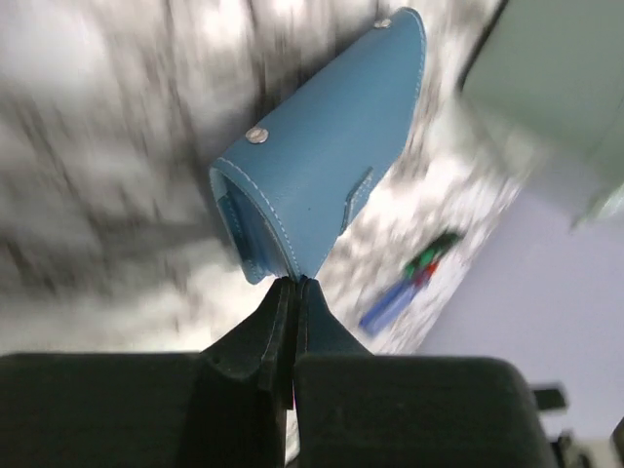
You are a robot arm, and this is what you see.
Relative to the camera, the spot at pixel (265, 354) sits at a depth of 77 mm.
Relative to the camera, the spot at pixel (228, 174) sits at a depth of 112 mm.
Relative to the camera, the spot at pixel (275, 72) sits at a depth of 129 mm.
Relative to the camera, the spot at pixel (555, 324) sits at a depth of 735 mm.
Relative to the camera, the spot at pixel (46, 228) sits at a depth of 99 mm.
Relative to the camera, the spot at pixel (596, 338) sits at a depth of 702 mm.
